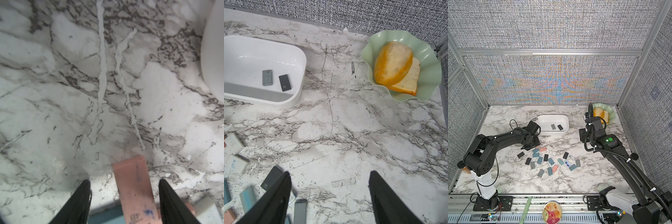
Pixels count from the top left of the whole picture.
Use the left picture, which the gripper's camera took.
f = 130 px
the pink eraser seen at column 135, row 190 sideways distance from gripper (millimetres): right by 9
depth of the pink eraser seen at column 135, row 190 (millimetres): 87
